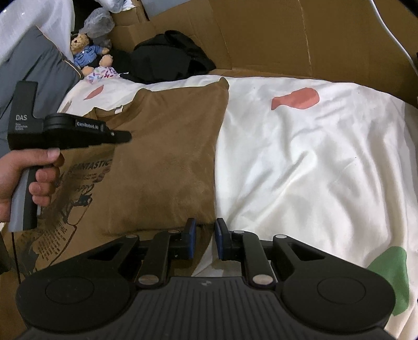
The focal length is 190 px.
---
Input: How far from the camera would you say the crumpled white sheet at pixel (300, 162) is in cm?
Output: 17.1 cm.
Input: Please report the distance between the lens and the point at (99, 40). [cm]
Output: 63.4 cm.
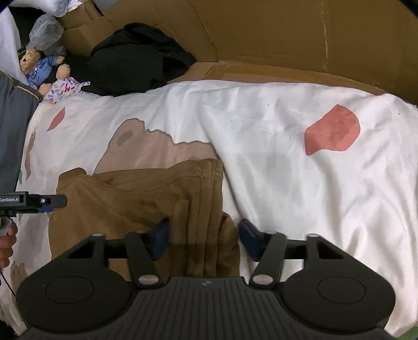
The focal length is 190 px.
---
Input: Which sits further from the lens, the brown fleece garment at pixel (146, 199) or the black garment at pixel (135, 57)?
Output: The black garment.
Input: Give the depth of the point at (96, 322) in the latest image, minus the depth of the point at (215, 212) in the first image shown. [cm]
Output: -13.0 cm.
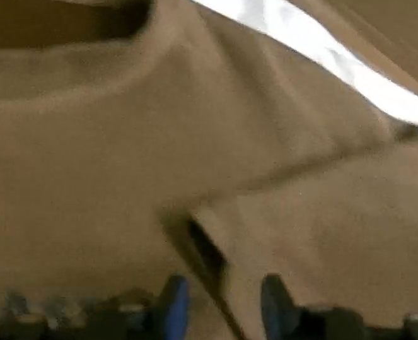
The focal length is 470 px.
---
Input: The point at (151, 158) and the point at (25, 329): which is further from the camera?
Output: The point at (151, 158).
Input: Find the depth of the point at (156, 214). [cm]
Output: 18.8 cm.
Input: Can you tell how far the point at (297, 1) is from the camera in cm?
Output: 42.4 cm.
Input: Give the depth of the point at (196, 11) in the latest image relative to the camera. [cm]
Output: 25.7 cm.
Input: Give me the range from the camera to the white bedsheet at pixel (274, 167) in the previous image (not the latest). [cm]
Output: 17.6 cm.
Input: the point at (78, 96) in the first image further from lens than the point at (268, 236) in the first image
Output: Yes.
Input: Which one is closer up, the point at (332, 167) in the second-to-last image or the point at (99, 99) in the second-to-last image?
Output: The point at (332, 167) in the second-to-last image.
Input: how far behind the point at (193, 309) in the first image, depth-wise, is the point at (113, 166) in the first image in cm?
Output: 21.4 cm.
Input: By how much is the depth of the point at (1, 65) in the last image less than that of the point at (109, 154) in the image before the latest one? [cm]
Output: 9.2 cm.
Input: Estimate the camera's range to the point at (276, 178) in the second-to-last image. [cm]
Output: 17.2 cm.
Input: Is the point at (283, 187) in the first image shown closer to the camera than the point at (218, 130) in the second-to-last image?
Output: Yes.
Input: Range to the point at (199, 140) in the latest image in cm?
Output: 21.9 cm.
